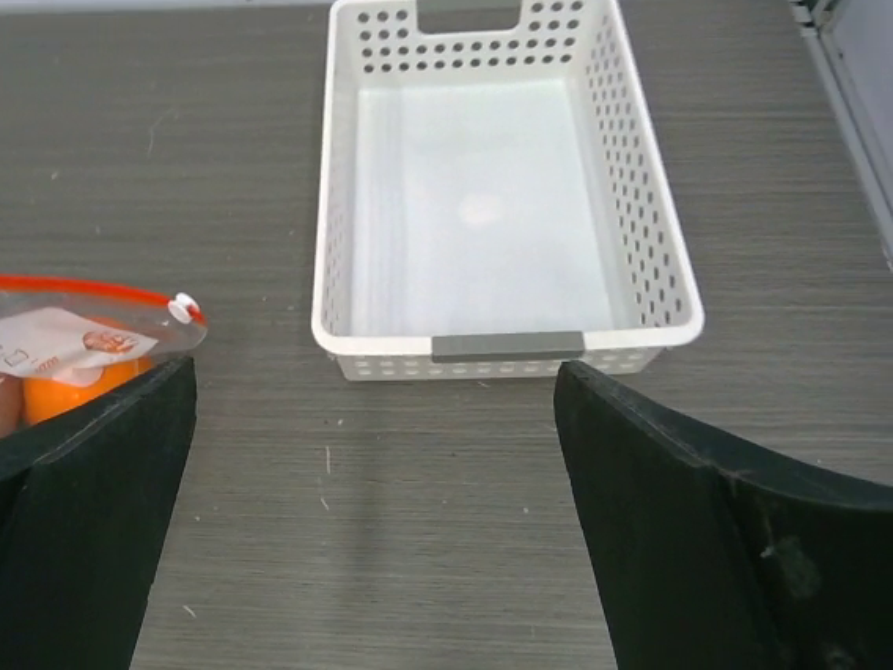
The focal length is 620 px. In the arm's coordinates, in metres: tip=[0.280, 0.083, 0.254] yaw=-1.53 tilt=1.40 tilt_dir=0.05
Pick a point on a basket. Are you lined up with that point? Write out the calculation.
Basket: pixel (657, 230)
Going straight down, the gripper lands at: (410, 540)
Error right in the image ~ 0.153 m
Error up in the image ~ 0.160 m
Image right, in the arm's axes = (cos(yaw), sin(yaw)) = (cos(-1.53), sin(-1.53)) = (0.041, -0.999)
Image up, in the arm's axes = (-sin(yaw), cos(yaw)) = (0.999, 0.041)
Move = error right * image right + error up * image up = 0.153 * (0.041, -0.999) + 0.160 * (0.999, 0.041) = (0.166, -0.146) m
New position = tip + move = (0.280, 0.083) + (0.166, -0.146) = (0.446, -0.063) m
Distance to move = sqrt(0.166**2 + (-0.146)**2) = 0.221 m
Lined up (within 0.02 m)? 0.221 >= 0.02, so no
